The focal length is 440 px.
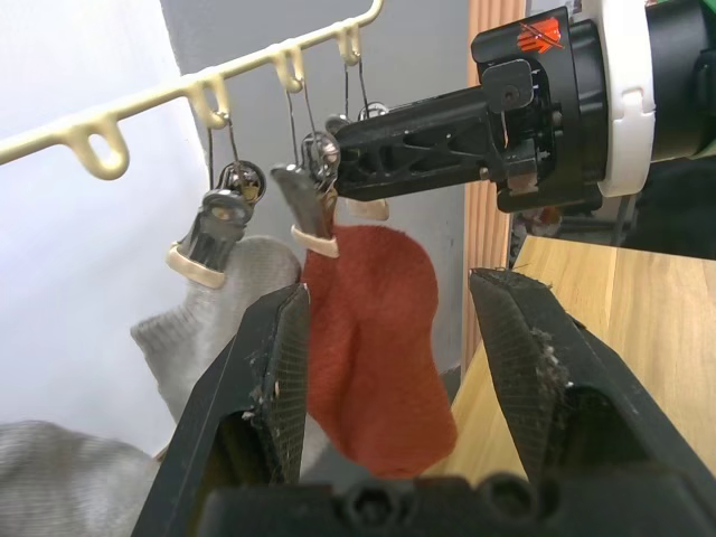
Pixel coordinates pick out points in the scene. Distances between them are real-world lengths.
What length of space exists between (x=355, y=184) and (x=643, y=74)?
0.293ft

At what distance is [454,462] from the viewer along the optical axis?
297mm

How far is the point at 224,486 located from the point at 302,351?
34 mm

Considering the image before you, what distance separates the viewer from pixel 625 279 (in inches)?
17.65

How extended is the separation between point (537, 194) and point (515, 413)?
0.296ft

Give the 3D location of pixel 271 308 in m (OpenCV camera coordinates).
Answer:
(-0.017, 0.008, 0.084)

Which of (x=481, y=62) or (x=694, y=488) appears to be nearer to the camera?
(x=694, y=488)

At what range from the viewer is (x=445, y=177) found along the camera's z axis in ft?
0.487

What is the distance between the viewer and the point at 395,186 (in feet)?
0.504

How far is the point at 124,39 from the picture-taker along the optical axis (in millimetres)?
675

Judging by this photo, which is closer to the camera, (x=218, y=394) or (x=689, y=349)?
(x=218, y=394)

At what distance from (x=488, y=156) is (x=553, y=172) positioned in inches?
0.83

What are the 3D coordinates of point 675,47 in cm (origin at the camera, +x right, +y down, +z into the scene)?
(8.3, -5.8, 11.5)

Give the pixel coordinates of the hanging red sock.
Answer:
[374,324]

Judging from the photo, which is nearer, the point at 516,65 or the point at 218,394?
the point at 218,394

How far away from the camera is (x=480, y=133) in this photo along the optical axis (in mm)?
136

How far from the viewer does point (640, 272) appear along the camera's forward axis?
1.486ft

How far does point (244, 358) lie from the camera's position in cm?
7.2
